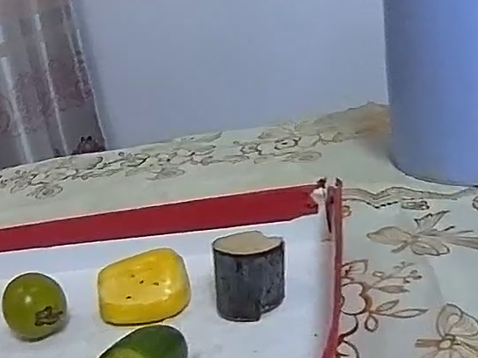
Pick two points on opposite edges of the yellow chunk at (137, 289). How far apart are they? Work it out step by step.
True size ≈ 4.7 cm
Opposite edges: (99, 298), (188, 278)
Apparent size = √((188 - 99)² + (298 - 278)²) = 91 px
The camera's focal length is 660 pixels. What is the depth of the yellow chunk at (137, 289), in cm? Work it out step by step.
Distance = focal length × true size / apparent size = 660 × 4.7 / 91 = 34.1 cm
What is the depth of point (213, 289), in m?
0.35
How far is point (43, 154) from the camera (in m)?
1.41
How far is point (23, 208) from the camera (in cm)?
56.6
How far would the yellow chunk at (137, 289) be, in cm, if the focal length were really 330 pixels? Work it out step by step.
Distance = focal length × true size / apparent size = 330 × 4.7 / 91 = 17.0 cm
